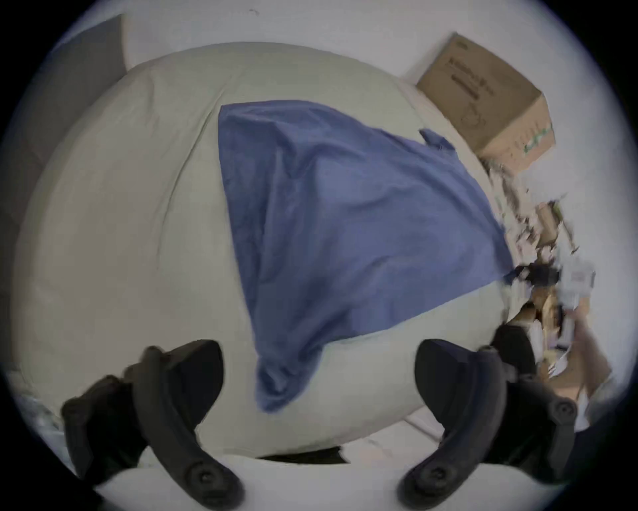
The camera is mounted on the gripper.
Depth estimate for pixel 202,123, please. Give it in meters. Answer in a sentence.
Pixel 202,123 lies at roughly 0.187 m from the camera.

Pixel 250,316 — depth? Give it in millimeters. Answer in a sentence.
From the viewpoint of this photo, pixel 250,316 is 143 mm away.

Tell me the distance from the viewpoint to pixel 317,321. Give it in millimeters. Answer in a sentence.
The range from the camera to pixel 317,321 is 155 mm.

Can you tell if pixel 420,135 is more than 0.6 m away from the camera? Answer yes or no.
No

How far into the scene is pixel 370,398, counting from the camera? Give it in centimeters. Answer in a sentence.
The depth of pixel 370,398 is 15.3 cm.

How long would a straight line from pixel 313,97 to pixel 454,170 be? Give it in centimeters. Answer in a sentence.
The actual distance between pixel 313,97 and pixel 454,170 is close to 32.3 cm.

